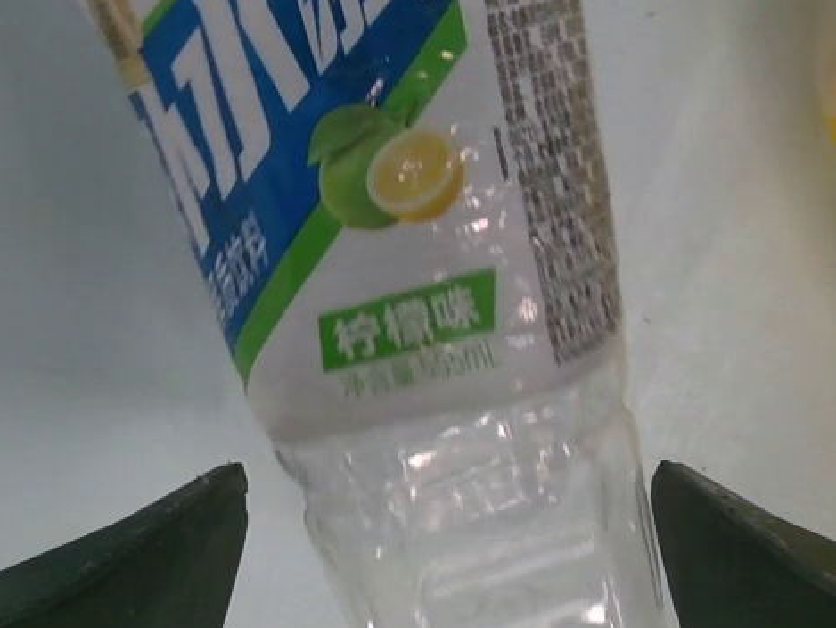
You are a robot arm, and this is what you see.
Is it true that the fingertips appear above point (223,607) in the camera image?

Yes.

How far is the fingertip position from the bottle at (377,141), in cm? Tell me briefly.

8.2 cm away.

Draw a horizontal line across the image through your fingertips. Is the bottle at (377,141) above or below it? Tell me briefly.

In the image, the bottle at (377,141) is above the fingertips.

